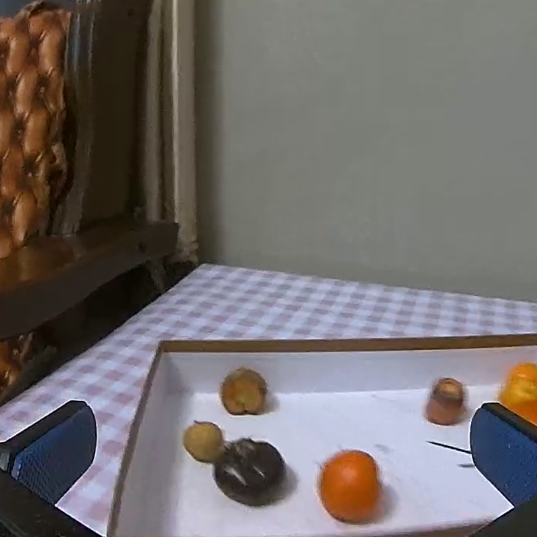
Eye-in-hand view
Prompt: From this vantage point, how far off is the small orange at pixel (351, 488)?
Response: 29.2cm.

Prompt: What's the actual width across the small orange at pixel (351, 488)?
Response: 3.5cm.

